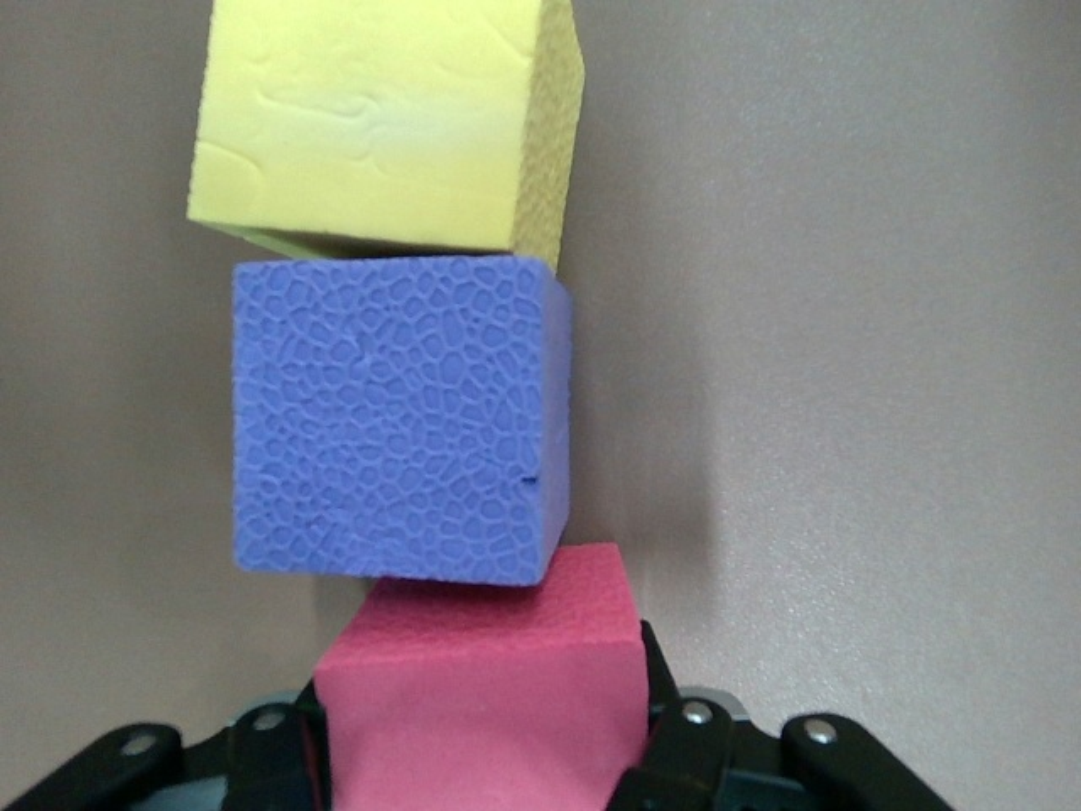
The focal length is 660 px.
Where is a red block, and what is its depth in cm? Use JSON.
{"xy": [470, 696], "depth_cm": 11.4}
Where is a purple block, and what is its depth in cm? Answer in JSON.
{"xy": [402, 384], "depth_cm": 11.4}
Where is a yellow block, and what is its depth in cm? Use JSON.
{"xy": [374, 127], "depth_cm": 11.4}
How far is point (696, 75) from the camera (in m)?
0.166
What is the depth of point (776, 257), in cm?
16.5
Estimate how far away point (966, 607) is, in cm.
16.1
